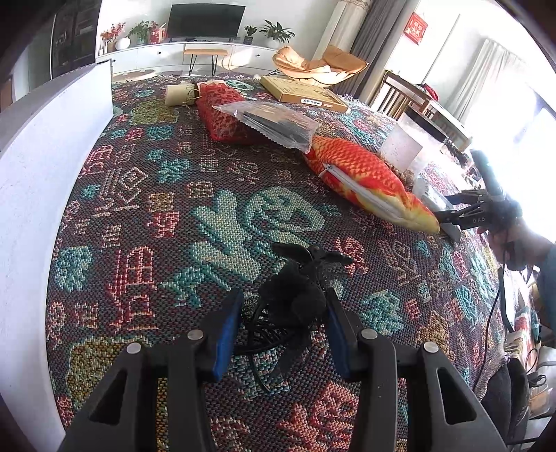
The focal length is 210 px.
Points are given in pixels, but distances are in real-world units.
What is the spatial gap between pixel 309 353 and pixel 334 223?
0.126 m

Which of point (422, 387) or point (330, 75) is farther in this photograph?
point (330, 75)

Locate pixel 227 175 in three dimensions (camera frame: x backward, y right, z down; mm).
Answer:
(-203, -54, -64)

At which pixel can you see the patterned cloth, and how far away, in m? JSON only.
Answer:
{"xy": [139, 209], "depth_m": 0.152}

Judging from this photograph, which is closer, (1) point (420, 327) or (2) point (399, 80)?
(1) point (420, 327)

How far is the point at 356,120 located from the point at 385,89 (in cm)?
222.1

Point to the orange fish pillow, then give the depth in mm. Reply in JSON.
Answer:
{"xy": [365, 177], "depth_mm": 190}

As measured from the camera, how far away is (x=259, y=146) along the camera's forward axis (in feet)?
0.802

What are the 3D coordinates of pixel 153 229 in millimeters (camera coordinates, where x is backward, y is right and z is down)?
(-147, -101, -8)

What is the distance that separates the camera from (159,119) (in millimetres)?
230

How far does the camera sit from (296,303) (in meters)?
0.098

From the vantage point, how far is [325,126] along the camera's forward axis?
0.339 metres

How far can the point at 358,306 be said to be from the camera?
164 mm

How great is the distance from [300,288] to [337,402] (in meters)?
0.094

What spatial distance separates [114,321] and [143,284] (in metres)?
0.035

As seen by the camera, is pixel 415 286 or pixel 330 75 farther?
pixel 330 75

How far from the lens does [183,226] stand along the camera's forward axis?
0.157 m

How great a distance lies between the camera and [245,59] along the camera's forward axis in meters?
1.859

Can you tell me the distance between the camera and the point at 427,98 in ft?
4.484

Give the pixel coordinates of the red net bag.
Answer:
(222,115)

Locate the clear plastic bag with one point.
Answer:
(271,122)
